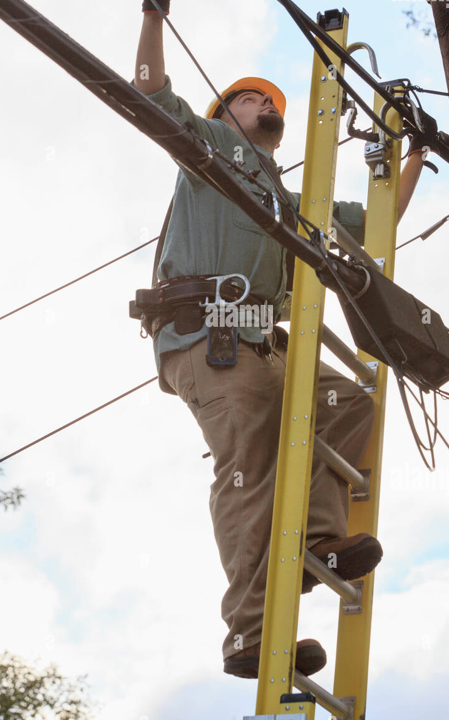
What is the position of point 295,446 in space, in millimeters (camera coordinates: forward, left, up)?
(6805, -248, -302)

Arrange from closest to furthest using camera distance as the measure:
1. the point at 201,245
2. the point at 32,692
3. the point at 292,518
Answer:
the point at 292,518
the point at 201,245
the point at 32,692

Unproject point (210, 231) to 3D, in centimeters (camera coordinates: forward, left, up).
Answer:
(790, 6, 52)

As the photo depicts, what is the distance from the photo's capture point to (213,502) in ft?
23.8

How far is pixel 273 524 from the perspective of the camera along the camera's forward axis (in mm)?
6577

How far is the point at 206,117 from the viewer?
9493 mm

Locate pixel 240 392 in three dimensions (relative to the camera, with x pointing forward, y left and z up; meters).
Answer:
(7.34, -0.06, -0.12)

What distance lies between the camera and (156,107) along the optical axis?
579cm

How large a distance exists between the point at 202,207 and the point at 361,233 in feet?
5.66

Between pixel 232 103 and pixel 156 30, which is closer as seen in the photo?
pixel 156 30

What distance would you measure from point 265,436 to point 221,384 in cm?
27

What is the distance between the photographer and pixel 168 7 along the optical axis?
6.54 metres

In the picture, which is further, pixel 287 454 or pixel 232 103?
pixel 232 103

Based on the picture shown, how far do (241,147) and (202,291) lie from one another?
1072 mm

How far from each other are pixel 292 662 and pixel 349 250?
3.06m

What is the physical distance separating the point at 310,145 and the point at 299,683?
2.48 meters

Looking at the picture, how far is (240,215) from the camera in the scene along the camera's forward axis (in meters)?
8.01

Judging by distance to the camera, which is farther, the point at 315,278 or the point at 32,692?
the point at 32,692

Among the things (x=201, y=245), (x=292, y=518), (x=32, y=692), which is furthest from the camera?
(x=32, y=692)

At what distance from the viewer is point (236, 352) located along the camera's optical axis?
7406mm

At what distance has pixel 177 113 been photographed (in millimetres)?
7628

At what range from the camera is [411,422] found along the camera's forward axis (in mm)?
7629

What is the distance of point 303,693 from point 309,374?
1475mm
